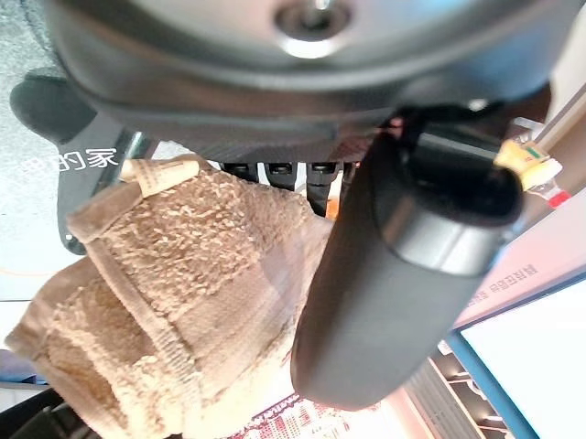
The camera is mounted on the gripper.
Could you estimate how much farther point <40, 58> is from the camera than point <209, 147>?
A) 202 millimetres
B) 405 millimetres
C) 810 millimetres
Answer:
B) 405 millimetres
Could you estimate how much farther point <350, 278> is from the camera than point <454, 61>? Measure in millimetres.
Answer:
21 millimetres
Could you estimate how much farther point <54, 399> is from the camera than point <414, 302>?
A) 16 millimetres
B) 64 millimetres
C) 32 millimetres
Answer:
B) 64 millimetres
Tell me how far it is between point <414, 302> and point <209, 147>.
A) 23 millimetres
B) 72 millimetres
C) 33 millimetres
D) 49 millimetres
Answer:
B) 72 millimetres
Guess how far point <380, 351> is from the lens.
A) 75 millimetres
B) 148 millimetres
Answer:
A) 75 millimetres
